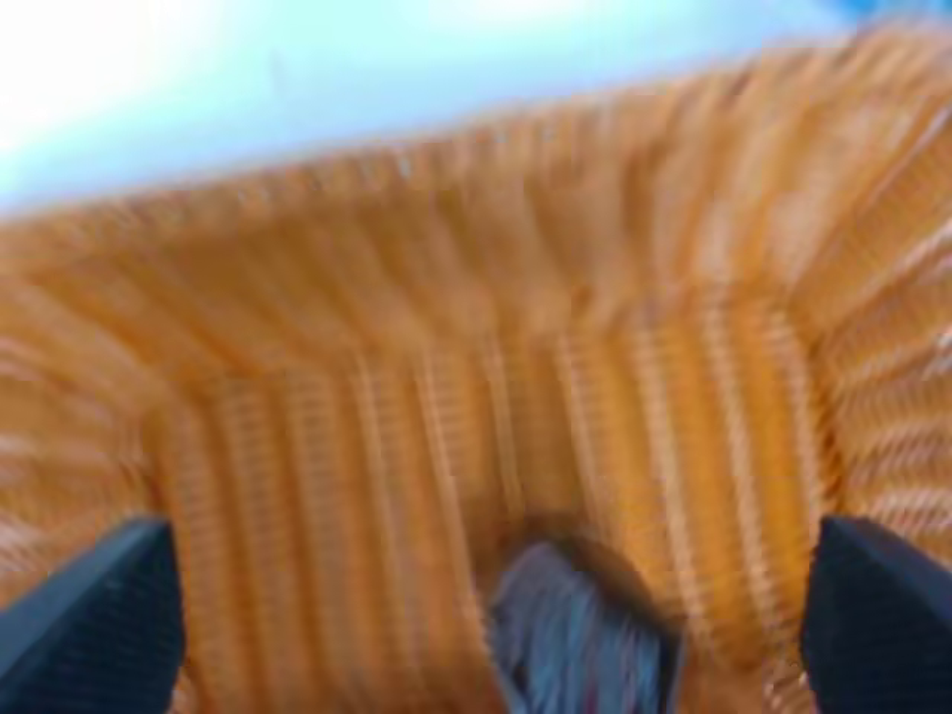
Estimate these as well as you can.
fingertips to the wicker basket at (x=476, y=374), forward component along the gripper's pointing direction only (mm)? Leave out the unit.
167
How far does the wicker basket at (x=476, y=374) sit to either side of the jaws (mm)?
left 3
